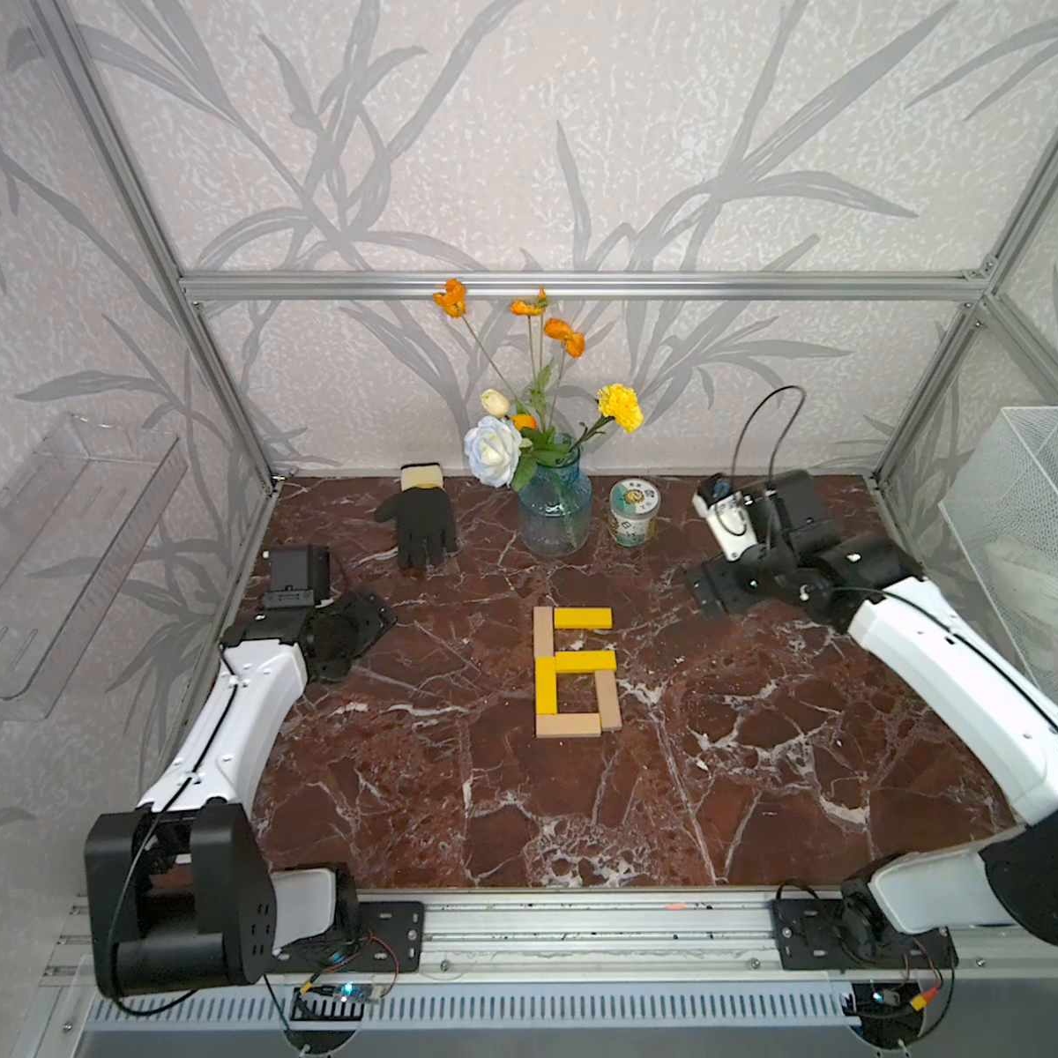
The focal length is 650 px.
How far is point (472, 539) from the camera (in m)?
1.141
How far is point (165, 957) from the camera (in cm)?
41.1
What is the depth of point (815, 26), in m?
0.744
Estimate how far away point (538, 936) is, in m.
0.765
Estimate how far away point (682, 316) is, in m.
1.031
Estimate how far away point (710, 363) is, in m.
1.100
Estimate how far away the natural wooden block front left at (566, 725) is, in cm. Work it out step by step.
Real size ~ 9.2 cm
Edge pixels: (534, 725), (599, 725)
Size in pixels = 599 - 534 = 65 px
Depth = focal length * real size / size in pixels = 650 * 9.2 / 65 = 92.0 cm
